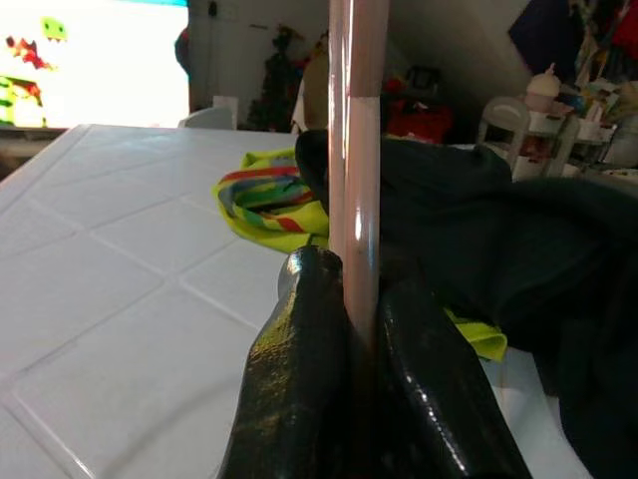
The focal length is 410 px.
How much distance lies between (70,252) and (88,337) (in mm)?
104

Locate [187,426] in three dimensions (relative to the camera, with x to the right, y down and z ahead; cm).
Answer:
(-6.0, 8.5, 17.8)

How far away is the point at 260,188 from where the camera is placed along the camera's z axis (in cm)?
35.2

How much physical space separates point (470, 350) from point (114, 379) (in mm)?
190

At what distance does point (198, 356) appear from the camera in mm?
216

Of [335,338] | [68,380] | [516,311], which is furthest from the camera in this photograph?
[516,311]

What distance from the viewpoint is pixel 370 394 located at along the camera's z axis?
0.223 feet

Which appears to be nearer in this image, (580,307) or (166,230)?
(580,307)

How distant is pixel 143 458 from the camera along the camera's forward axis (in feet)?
0.533

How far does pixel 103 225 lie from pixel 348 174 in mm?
327

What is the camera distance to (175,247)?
31.9 cm

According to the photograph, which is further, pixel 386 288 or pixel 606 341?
pixel 606 341

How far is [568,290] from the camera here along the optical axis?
0.229 metres

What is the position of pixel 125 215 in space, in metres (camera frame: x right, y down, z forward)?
(-0.179, -0.019, 0.365)

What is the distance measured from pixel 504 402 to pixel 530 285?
0.067 m

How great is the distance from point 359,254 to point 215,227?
308 millimetres

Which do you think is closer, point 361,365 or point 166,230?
point 361,365

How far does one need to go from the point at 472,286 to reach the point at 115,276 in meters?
0.234

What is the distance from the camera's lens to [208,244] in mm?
330

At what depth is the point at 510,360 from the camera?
249 mm

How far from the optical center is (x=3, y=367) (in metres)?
0.193

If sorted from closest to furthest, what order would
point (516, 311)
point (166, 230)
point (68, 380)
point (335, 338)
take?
point (335, 338), point (68, 380), point (516, 311), point (166, 230)

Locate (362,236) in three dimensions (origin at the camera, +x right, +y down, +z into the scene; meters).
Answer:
(0.007, 0.000, 0.072)
